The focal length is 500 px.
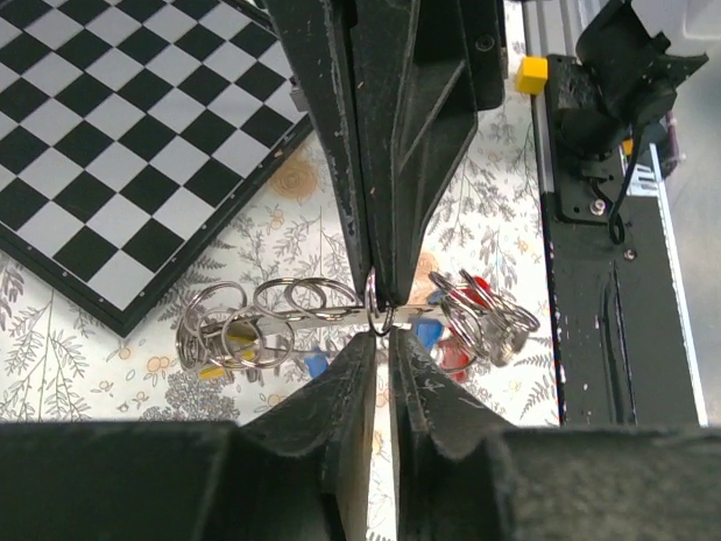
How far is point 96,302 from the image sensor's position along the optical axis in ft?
1.261

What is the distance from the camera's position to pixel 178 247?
1.332 feet

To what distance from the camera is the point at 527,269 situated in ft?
1.468

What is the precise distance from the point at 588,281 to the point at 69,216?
44.4cm

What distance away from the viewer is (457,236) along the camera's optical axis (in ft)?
1.488

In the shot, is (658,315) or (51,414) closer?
(51,414)

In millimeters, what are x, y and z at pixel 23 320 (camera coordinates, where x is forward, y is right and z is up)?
(395, -259, -38)

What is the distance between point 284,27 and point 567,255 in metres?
0.390

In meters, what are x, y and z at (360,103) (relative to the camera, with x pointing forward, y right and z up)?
(0.130, 0.000, 0.043)

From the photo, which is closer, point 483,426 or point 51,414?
point 483,426

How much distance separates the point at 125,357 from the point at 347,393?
0.349 m

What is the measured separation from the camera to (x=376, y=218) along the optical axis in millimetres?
133

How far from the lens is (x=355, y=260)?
5.42 inches

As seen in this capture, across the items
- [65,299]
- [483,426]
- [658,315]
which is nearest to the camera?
[483,426]

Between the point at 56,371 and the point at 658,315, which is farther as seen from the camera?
the point at 658,315

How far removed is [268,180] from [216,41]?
0.157 m

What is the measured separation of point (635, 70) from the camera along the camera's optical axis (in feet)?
1.212

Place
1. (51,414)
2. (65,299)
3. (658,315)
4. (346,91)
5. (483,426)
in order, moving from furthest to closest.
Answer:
(658,315) → (65,299) → (51,414) → (346,91) → (483,426)

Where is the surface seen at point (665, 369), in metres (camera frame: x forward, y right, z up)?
(0.420, 0.267, -0.086)

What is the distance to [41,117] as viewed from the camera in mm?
437

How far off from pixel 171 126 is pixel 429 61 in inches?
13.73

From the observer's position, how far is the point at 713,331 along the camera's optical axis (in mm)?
437

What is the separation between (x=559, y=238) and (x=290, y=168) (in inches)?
10.15
